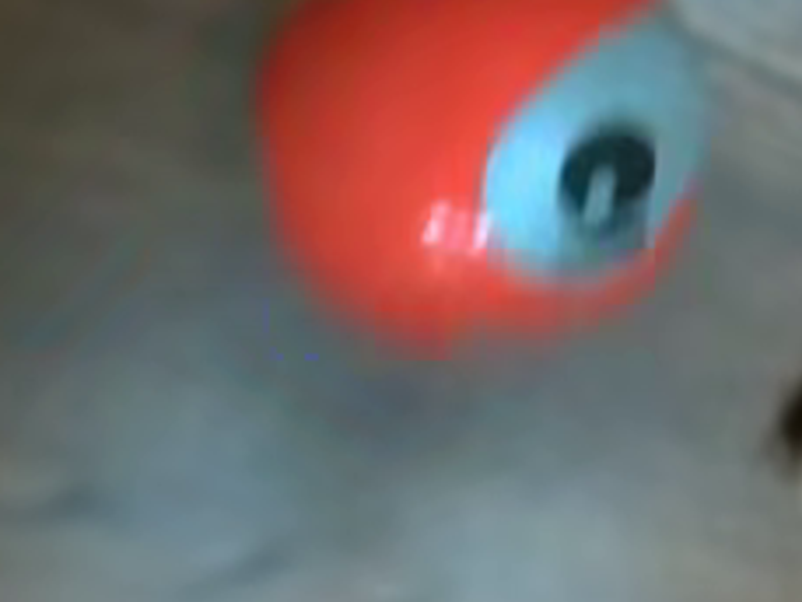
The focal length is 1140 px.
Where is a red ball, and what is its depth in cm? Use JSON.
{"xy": [481, 92], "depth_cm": 12.3}
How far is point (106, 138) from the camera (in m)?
0.19
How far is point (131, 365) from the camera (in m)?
0.20
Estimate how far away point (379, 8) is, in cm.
12.8
